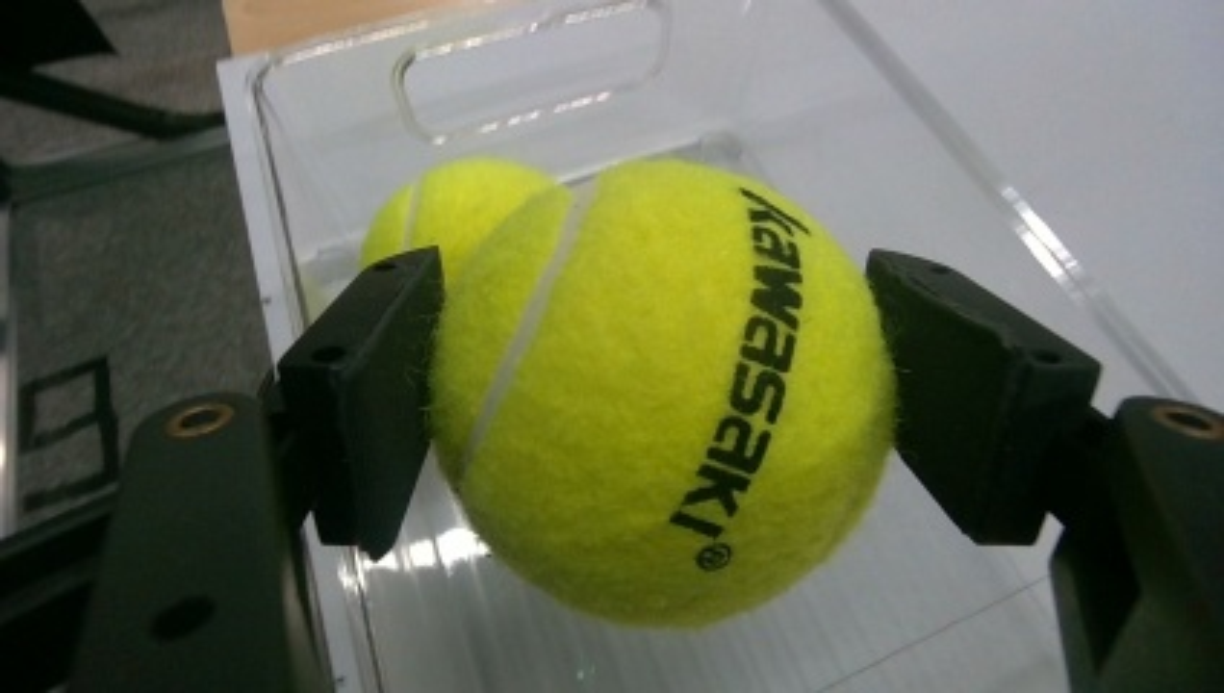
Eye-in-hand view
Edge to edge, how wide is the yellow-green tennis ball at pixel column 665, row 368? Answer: 6.6 cm
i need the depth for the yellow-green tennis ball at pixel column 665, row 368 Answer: 7.5 cm
